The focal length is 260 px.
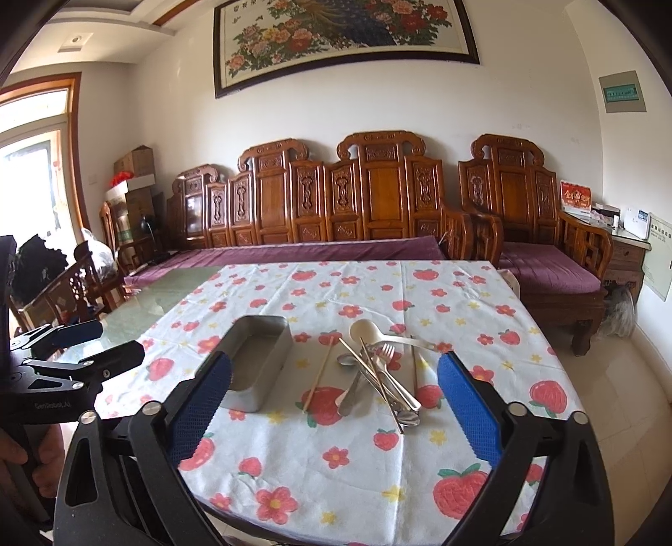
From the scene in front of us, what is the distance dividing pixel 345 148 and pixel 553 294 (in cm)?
132.6

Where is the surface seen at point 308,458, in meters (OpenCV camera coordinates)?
(-0.035, 0.232, 0.286)

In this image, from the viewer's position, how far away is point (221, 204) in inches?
66.07

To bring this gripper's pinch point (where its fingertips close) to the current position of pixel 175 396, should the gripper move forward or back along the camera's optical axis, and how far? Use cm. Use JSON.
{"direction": "back", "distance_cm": 5.2}

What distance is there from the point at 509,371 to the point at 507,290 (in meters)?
0.320

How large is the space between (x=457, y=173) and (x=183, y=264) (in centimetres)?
180.2

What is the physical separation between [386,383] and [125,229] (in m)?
2.195

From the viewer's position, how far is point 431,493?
21.4 cm

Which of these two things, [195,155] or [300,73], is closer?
[300,73]

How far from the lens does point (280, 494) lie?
23.5cm

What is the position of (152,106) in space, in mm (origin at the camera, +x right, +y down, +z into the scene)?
(-1645, -1605, 1477)

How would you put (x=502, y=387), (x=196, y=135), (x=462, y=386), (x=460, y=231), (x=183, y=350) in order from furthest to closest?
(x=196, y=135)
(x=460, y=231)
(x=183, y=350)
(x=502, y=387)
(x=462, y=386)

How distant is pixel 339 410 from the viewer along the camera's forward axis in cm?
35.0

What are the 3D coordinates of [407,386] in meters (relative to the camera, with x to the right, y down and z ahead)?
(0.118, 0.167, 0.386)

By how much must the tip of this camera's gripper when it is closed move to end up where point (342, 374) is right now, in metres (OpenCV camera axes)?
(0.012, 0.121, 0.301)

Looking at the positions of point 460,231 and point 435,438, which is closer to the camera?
point 435,438

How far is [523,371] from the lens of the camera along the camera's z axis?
1.158 feet

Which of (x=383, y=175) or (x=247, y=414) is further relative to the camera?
(x=383, y=175)

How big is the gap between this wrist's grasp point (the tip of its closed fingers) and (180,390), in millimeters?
77

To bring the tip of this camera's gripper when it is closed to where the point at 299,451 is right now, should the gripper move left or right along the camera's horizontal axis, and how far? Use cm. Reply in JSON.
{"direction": "left", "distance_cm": 4.9}

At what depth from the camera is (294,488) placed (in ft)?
0.798

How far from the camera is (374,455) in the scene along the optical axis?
28.1cm

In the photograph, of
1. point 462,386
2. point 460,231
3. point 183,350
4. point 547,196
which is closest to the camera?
point 462,386

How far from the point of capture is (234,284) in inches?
32.33

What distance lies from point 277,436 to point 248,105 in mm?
1878

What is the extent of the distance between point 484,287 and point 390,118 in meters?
1.184

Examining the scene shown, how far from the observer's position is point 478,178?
1.242 metres
